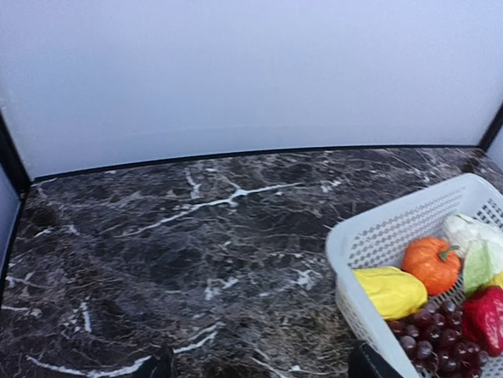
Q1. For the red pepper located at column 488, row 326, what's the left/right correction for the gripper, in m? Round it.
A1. 0.27 to the right

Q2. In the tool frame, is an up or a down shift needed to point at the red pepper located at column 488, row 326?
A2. down

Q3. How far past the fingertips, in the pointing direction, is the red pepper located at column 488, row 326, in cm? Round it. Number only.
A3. 11

